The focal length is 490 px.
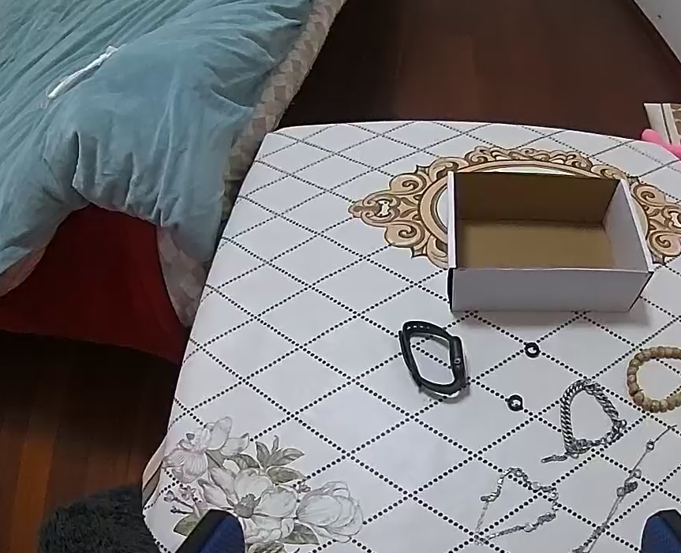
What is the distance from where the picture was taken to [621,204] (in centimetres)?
42.2

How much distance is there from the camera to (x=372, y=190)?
559 mm

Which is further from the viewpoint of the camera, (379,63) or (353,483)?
(379,63)

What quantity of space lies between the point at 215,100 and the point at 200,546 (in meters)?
0.57

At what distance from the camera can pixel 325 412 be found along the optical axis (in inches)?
16.23

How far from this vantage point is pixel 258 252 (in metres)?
0.53

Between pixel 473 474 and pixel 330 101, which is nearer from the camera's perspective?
pixel 473 474

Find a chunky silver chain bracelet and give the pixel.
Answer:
(590, 420)

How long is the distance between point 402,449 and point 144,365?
0.79 m

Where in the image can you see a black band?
(434,371)

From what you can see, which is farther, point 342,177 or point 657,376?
point 342,177

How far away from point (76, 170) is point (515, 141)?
21.07 inches

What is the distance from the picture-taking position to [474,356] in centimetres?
41.6

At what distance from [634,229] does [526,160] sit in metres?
0.19

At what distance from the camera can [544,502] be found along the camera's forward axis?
0.33m

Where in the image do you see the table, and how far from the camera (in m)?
(310, 278), 0.500 m

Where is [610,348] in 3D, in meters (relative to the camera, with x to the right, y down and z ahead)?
(0.248, 0.060, 0.394)

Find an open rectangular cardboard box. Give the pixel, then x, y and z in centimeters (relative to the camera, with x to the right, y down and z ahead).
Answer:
(547,247), at (21.0, -3.5, 46.9)

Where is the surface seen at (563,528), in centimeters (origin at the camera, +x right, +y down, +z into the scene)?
(17.2, 19.6, 31.4)

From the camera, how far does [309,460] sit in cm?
39.0

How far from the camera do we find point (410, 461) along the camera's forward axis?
1.224ft

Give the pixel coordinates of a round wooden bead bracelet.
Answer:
(665, 377)
